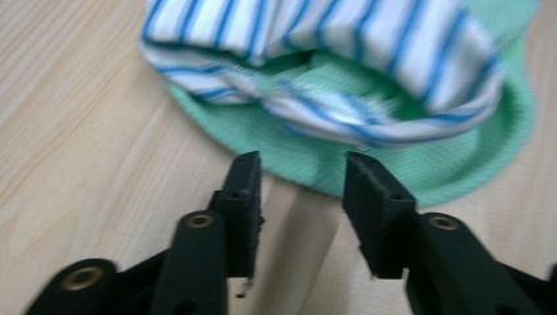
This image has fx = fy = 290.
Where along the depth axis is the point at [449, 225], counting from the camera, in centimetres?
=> 6.6 centimetres
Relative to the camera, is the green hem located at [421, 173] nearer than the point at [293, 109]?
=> no
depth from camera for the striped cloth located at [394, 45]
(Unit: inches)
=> 3.9 inches
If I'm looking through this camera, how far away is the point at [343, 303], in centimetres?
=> 11.0 centimetres
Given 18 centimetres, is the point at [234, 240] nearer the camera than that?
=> yes
